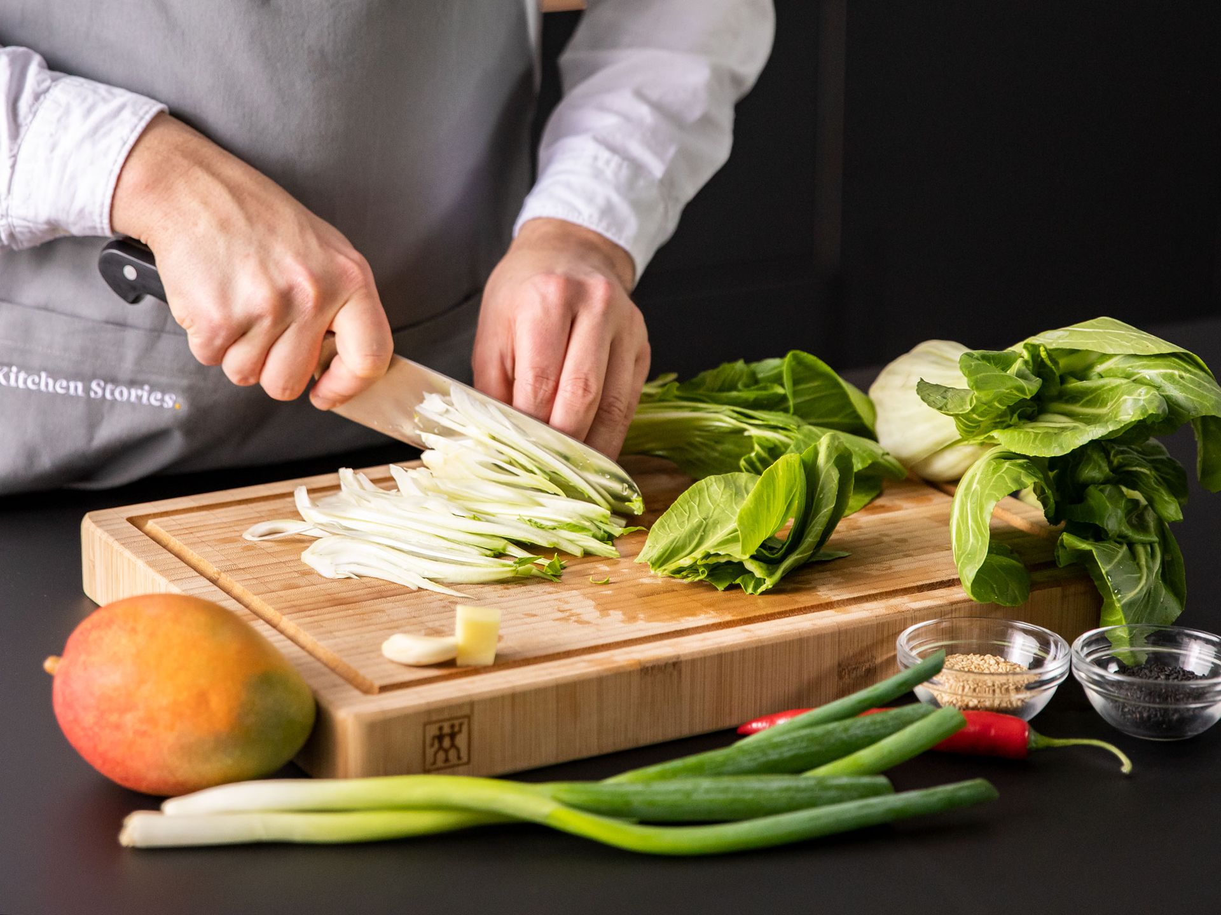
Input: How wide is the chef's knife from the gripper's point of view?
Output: About 39 millimeters, judging by the image.
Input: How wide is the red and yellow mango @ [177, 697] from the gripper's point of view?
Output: About 79 millimeters, judging by the image.
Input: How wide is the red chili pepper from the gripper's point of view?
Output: About 17 millimeters, judging by the image.
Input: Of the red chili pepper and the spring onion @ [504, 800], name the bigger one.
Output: That's the spring onion.
